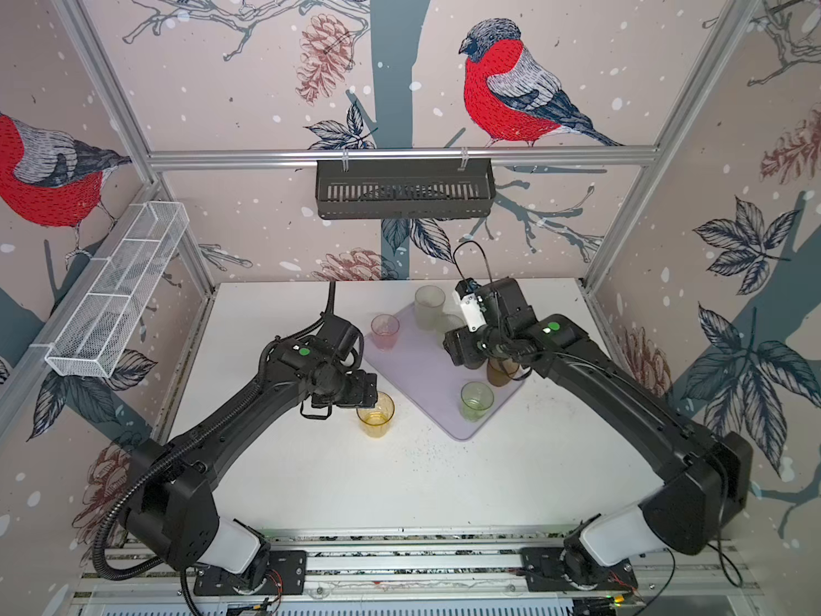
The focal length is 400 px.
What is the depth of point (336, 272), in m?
1.235
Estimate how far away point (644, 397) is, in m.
0.480
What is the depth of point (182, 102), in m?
0.863
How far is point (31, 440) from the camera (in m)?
0.651
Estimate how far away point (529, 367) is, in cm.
55.9
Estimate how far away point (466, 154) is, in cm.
92.0
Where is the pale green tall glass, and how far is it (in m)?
(428, 297), 1.058 m
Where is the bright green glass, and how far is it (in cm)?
(476, 399), 95.8 cm
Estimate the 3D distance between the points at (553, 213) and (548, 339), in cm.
68.1
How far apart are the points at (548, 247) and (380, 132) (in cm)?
59.5
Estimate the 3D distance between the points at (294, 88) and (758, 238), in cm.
92.0
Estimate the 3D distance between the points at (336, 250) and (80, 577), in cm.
91.6
